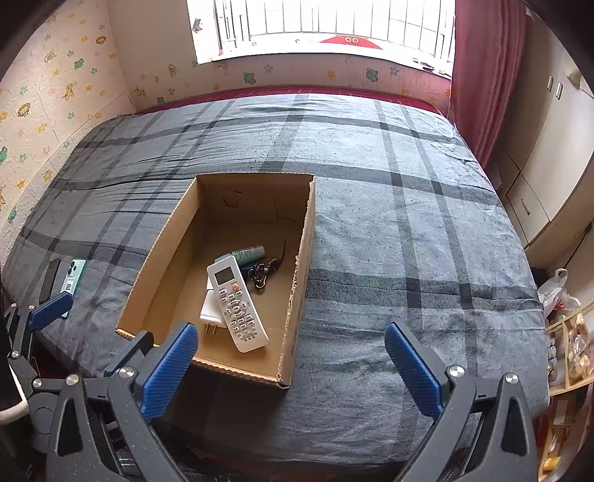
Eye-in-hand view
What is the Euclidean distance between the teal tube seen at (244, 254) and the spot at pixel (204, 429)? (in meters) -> Approximately 0.285 metres
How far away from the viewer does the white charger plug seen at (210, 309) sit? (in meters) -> Approximately 0.315 metres
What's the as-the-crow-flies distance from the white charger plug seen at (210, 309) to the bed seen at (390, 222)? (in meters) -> Approximately 0.362 metres
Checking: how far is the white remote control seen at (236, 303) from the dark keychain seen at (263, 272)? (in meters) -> Approximately 0.079 metres
